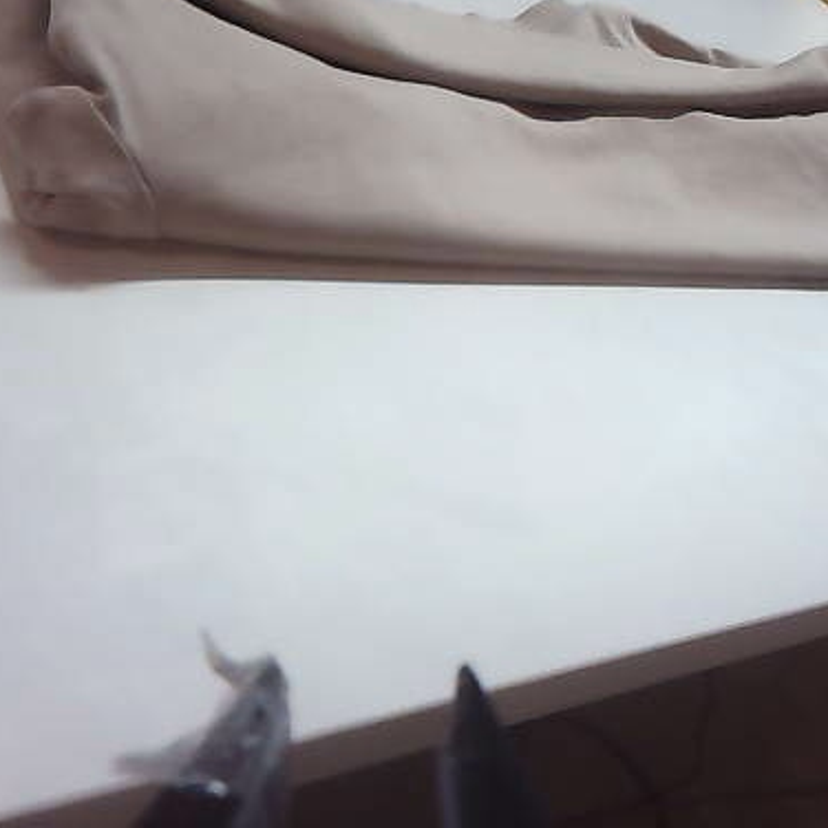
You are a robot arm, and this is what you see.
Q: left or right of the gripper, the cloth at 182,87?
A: left
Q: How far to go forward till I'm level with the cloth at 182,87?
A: approx. 25.6 cm
